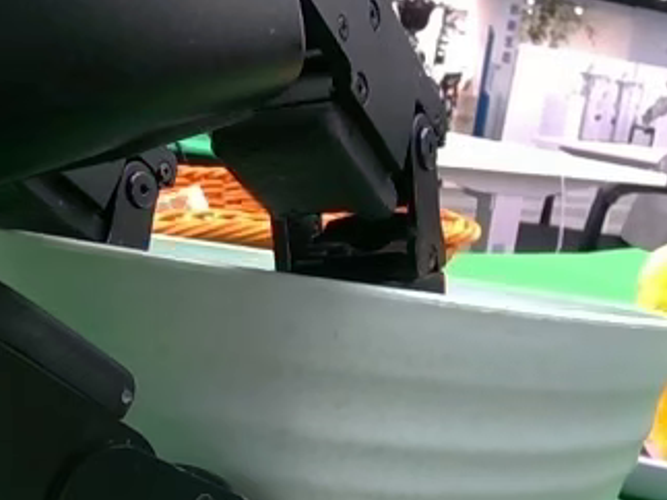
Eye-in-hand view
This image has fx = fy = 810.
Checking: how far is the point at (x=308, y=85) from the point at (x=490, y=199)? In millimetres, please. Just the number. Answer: 1298
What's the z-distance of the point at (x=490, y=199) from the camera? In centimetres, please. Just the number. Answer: 137
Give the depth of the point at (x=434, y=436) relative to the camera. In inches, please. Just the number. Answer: 4
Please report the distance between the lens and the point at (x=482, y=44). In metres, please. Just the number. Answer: 6.02
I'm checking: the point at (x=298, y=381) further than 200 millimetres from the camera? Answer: nope
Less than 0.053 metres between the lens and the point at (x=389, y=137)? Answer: nope
